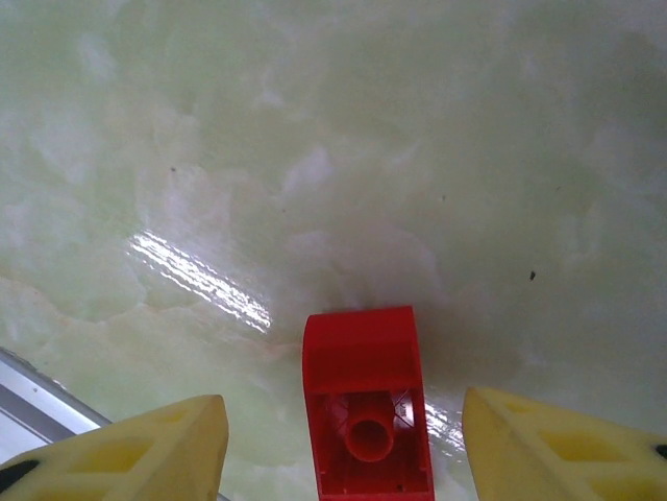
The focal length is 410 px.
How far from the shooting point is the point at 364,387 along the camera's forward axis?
10.6 centimetres

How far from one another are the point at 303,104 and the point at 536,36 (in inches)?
2.73

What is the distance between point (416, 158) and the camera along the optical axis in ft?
0.398

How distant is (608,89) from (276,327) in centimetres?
12.0

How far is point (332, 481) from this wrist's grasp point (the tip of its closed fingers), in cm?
3.5

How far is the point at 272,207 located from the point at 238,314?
1.46 inches

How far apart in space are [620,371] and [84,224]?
0.582ft

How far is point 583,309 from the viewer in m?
0.119

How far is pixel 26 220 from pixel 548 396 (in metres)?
0.183

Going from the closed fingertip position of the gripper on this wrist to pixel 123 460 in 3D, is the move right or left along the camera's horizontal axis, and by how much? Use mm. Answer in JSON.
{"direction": "left", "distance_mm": 40}

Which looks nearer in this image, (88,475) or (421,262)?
(88,475)

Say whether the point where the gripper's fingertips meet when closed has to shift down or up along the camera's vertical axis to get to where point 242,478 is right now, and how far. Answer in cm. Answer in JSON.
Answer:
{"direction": "down", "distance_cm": 4.2}

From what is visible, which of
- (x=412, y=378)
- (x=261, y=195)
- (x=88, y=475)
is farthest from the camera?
(x=261, y=195)

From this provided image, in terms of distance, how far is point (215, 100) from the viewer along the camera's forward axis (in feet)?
0.419

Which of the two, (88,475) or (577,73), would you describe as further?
(577,73)

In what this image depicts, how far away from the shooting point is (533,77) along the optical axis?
115 mm

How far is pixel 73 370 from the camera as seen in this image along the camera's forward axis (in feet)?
0.473

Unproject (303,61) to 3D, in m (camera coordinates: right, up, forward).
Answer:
(-0.010, 0.058, 0.123)

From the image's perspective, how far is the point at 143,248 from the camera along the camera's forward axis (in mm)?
136

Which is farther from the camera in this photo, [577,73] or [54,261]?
[54,261]

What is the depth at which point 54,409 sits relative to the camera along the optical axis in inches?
5.77

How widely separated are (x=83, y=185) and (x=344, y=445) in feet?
0.393

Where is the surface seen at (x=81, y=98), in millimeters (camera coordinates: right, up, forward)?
(-85, 51, 134)

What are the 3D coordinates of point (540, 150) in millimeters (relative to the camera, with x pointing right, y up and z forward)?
(59, 29, 116)

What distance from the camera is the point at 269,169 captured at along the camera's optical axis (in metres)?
0.128

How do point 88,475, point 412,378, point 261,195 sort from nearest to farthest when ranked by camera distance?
point 88,475
point 412,378
point 261,195

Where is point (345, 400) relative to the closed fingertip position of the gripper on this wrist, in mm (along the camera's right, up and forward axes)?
(1, -5, 21)
